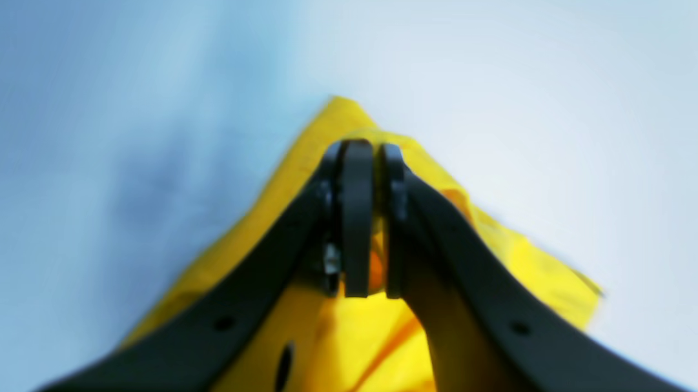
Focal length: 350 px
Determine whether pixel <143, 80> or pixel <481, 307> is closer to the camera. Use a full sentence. Of pixel <481, 307> and pixel <143, 80>, the one nearer the lens is pixel <481, 307>.
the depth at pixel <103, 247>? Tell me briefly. The depth at pixel <103, 247> is 0.230 m.
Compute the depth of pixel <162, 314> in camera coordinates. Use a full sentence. From where the picture was taken, pixel <162, 314> is about 0.222 m away.
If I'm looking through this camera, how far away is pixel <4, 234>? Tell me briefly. The depth at pixel <4, 234> is 0.228 m.
